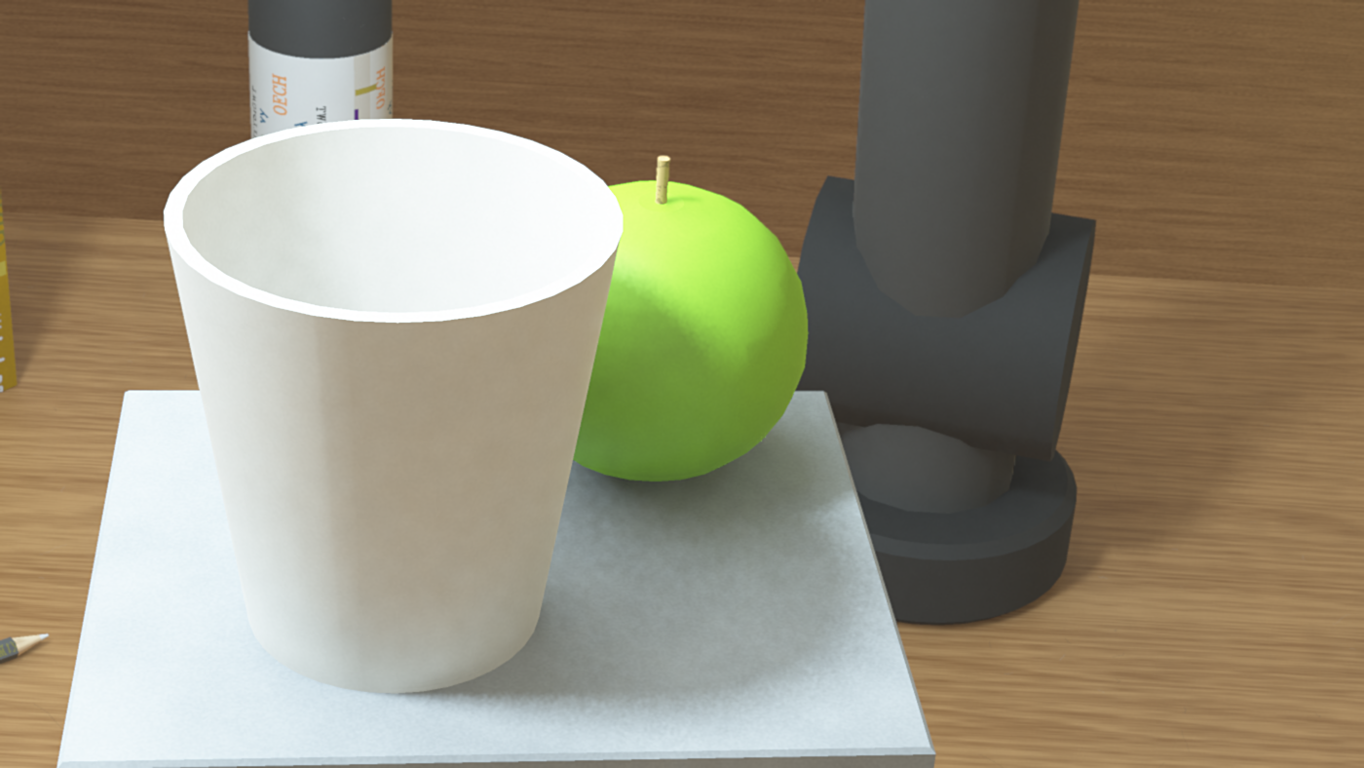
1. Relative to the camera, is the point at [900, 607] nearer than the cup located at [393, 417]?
no
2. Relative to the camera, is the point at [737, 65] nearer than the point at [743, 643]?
no
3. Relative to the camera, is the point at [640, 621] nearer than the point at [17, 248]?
yes
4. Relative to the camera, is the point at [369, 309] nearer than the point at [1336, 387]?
yes
